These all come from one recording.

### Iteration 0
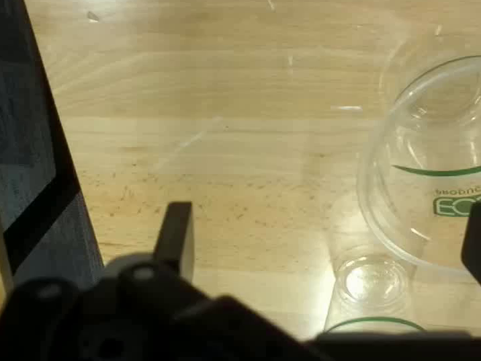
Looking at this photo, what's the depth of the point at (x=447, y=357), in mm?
88 mm

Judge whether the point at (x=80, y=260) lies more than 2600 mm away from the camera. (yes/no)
no

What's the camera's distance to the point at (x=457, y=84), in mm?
276 mm


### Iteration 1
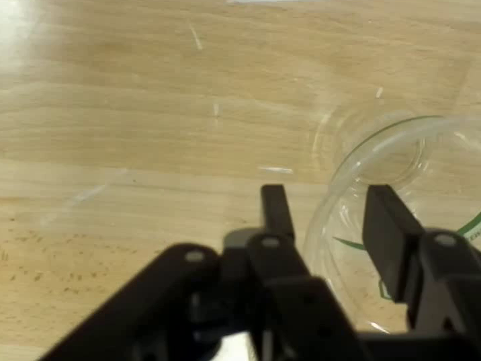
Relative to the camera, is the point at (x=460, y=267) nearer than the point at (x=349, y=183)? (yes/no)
yes

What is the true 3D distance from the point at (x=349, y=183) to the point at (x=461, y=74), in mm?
74 mm

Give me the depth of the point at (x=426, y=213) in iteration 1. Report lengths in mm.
265 mm

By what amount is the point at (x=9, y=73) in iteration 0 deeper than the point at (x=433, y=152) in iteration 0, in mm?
1041 mm

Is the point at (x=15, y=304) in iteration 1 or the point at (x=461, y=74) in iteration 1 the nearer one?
the point at (x=461, y=74) in iteration 1

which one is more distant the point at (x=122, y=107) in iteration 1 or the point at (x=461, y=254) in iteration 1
the point at (x=122, y=107) in iteration 1

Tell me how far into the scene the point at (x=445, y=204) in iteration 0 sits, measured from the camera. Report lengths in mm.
317 mm

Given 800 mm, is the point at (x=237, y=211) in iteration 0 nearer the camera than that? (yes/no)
yes

